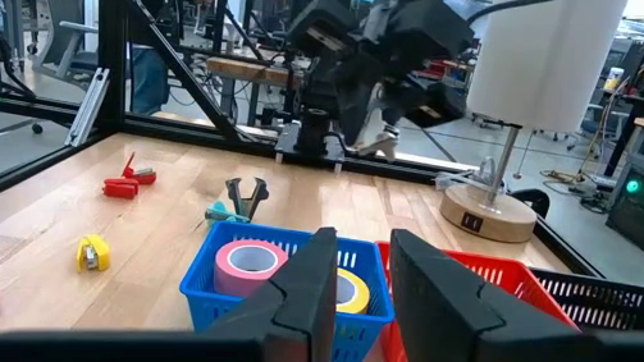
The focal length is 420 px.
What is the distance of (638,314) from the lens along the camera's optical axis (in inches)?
16.69

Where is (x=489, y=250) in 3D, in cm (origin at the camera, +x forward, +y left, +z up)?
(55.7, -22.6, -9.3)

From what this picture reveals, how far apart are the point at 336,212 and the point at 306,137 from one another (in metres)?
0.215

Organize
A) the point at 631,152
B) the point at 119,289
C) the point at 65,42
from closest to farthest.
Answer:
1. the point at 119,289
2. the point at 65,42
3. the point at 631,152

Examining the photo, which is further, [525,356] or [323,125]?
[323,125]

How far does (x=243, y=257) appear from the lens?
355 mm

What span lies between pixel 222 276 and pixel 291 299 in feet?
0.899

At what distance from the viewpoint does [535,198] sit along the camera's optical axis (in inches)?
28.35

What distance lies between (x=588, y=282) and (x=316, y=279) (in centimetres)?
44.2

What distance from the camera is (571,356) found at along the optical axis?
0.040 meters

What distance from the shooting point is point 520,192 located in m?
0.710

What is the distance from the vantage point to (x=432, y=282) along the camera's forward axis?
0.076m

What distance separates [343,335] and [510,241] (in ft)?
1.266

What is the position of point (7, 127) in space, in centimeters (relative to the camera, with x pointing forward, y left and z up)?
(277.3, 210.3, 35.9)

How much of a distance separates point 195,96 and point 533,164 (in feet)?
14.259

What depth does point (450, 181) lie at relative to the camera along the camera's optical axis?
29.07 inches

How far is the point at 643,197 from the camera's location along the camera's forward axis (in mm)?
3112

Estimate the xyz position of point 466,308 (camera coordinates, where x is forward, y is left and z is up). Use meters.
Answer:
(0.065, -0.023, -0.020)

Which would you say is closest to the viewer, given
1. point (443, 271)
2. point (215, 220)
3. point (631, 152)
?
point (443, 271)

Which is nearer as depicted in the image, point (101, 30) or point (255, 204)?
point (255, 204)

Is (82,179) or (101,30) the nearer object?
(82,179)

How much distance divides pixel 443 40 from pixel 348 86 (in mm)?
94

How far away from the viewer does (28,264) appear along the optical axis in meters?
0.367
